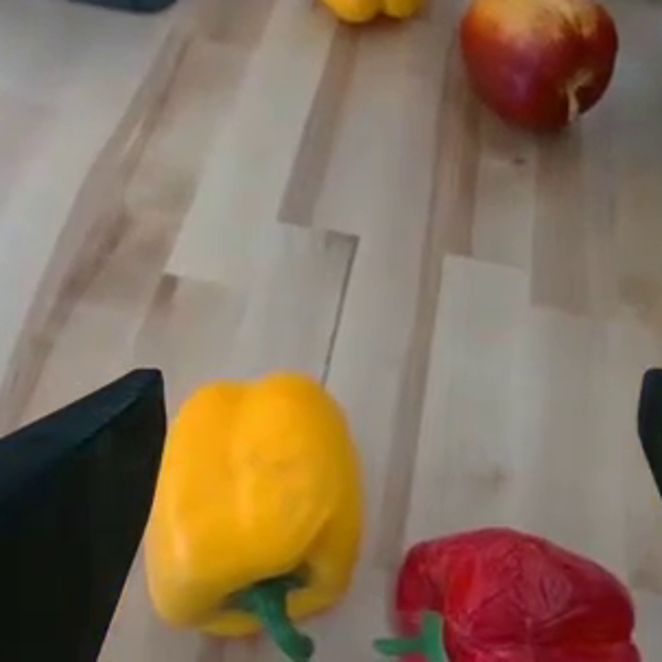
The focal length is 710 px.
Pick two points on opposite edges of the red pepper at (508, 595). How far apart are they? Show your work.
Real size ~ 7.9 cm
Opposite edges: (394, 595), (630, 595)
Apparent size = 630 - 394 = 236 px
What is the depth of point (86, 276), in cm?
33.6
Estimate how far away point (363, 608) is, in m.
0.262
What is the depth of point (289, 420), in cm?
23.1
